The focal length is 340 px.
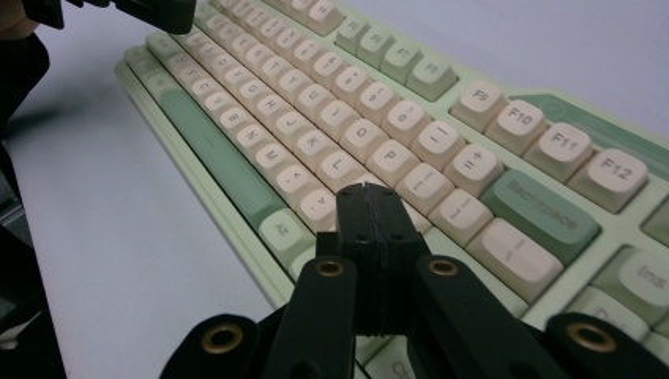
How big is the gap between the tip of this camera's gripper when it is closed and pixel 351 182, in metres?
0.038

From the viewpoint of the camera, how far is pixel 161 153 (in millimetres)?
223

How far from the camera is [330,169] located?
15.3 cm

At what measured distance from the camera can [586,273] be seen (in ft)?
0.377

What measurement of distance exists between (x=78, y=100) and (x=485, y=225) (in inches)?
12.31

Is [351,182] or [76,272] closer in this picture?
[351,182]

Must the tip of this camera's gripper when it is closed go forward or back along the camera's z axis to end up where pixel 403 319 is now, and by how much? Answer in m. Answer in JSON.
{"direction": "back", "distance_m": 0.037}

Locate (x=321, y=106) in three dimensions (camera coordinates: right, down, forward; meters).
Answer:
(-0.007, -0.042, 0.175)

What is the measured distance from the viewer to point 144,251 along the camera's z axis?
0.185 metres

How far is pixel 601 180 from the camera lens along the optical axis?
0.394ft

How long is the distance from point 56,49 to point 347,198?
1.246ft

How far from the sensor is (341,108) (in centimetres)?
17.0

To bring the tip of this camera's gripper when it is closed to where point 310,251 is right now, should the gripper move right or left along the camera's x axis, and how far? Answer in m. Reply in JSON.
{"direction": "left", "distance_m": 0.018}

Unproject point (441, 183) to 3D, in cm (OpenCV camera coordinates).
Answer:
(4.3, -0.2, 13.7)

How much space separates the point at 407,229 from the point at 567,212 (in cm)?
7.6

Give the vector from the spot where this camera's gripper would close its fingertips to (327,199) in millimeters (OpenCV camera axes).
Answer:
(-12, -2, 34)

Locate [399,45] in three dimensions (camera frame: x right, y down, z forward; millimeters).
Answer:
(34, -74, 175)

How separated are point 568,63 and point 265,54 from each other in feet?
0.583

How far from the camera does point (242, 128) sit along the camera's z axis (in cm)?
18.1

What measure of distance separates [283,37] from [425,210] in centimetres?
14.0

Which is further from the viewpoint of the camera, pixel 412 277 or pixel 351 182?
pixel 351 182

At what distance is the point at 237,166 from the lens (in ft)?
0.548

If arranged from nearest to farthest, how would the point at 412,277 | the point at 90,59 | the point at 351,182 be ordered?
the point at 412,277, the point at 351,182, the point at 90,59

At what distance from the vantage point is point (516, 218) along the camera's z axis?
0.407ft

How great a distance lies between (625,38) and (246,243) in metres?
0.242

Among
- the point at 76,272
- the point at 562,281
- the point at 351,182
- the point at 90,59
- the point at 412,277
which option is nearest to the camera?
the point at 412,277
